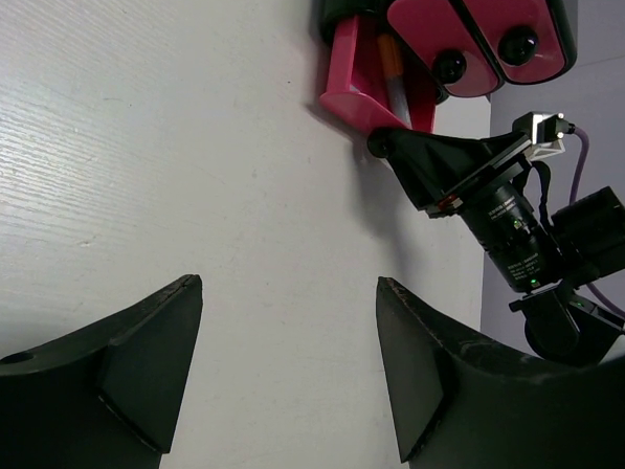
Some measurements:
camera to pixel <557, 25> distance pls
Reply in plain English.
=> Roughly 332 millimetres from the viewpoint.
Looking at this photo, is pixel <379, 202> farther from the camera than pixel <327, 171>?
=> yes
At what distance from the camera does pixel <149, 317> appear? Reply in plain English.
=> Roughly 99 millimetres from the viewpoint.
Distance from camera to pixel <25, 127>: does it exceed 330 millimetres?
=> no
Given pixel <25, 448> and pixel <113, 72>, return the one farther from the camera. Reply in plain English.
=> Pixel <113, 72>, I'd say.
